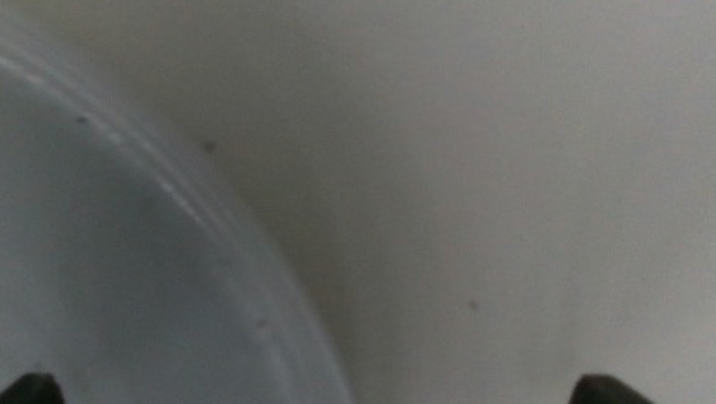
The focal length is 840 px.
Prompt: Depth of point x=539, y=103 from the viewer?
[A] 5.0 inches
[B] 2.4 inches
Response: A

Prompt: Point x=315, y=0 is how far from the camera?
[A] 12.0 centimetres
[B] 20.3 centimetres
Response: A

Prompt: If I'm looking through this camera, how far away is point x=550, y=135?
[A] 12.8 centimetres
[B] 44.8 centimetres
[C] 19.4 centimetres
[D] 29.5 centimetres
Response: A

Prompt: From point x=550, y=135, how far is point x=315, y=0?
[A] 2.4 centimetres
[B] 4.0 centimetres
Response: B

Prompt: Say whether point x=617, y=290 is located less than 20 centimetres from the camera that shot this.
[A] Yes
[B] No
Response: A

